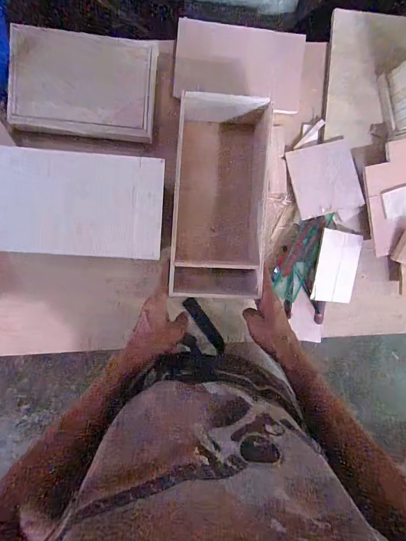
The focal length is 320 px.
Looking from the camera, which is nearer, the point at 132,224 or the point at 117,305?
the point at 132,224

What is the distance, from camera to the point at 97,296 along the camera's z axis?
57.3 centimetres

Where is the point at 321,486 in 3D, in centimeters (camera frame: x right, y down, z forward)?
(9.1, 16.6, 24.4)

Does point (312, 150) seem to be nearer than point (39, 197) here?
No

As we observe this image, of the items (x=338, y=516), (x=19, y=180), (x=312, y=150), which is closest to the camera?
(x=338, y=516)

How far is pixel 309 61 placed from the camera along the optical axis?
55.8cm

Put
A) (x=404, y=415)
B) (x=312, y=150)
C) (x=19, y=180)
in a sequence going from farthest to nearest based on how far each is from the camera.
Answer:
1. (x=404, y=415)
2. (x=312, y=150)
3. (x=19, y=180)

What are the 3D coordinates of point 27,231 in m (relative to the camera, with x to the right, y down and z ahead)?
(-0.231, -0.051, 0.419)

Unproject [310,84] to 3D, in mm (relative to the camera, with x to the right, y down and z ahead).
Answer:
(192, -331, 565)

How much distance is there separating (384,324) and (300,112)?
0.423 meters

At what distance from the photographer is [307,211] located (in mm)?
556

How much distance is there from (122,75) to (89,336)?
432 mm

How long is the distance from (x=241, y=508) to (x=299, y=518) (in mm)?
39

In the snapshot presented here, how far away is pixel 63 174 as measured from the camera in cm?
41.7

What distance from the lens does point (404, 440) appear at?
1.479 meters

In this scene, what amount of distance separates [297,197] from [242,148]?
5.15 inches

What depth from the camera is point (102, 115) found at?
0.490m

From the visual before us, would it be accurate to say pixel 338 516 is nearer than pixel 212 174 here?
Yes

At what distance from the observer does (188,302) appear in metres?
0.567

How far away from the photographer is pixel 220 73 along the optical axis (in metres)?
0.548

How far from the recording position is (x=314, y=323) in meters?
0.577

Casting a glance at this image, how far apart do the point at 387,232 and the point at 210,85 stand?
40.0 cm

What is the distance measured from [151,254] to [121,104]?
24.5 cm
